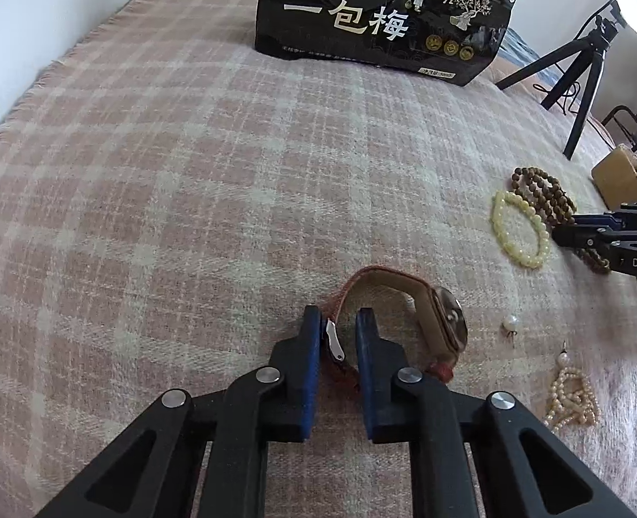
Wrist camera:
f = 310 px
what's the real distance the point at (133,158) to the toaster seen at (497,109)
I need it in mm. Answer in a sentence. I can't spot any toaster.
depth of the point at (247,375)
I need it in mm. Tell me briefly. Approximately 80mm.
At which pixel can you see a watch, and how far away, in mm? (430,318), 122mm
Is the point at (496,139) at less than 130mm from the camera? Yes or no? No
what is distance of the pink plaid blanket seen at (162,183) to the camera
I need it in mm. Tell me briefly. Roughly 137mm from the viewpoint.
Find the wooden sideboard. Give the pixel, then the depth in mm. There isn't a wooden sideboard in this view.
